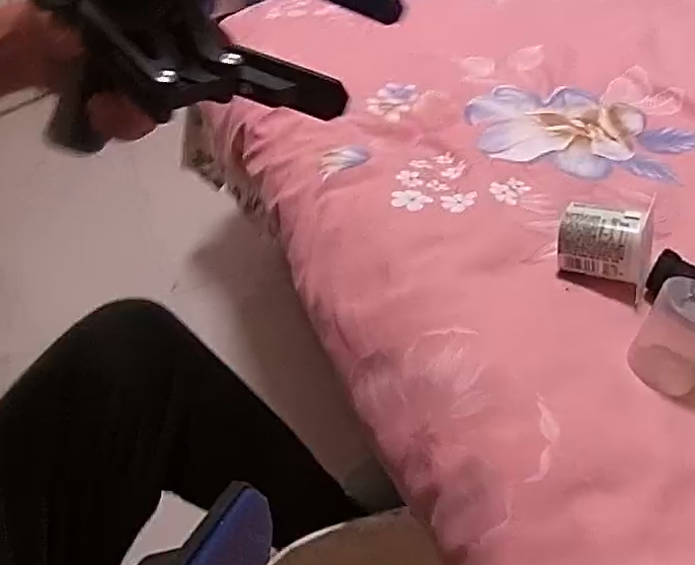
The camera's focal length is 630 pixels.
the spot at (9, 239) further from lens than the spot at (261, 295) Yes.
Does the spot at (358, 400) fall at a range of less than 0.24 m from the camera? No.
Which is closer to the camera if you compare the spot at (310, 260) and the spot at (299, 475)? The spot at (310, 260).
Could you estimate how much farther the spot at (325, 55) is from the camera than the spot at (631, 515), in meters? Approx. 0.507 m.
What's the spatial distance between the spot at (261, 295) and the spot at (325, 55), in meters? Approx. 0.597 m.
